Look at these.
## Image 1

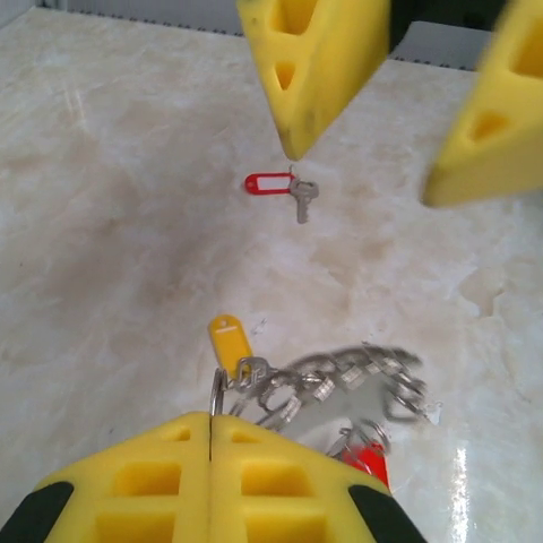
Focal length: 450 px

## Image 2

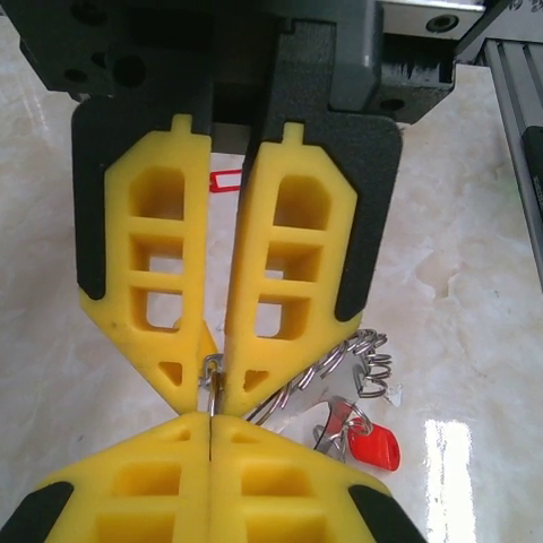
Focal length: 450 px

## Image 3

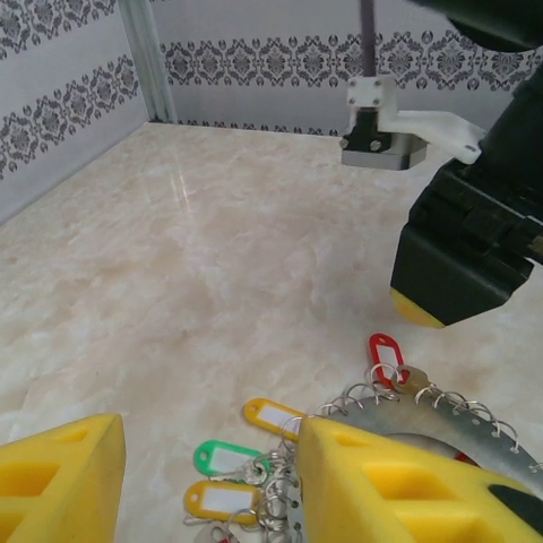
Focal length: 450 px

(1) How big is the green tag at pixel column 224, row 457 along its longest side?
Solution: 38 mm
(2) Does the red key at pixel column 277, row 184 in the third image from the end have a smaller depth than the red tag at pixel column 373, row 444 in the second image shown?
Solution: no
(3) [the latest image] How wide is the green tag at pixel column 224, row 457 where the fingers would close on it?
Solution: 19 mm
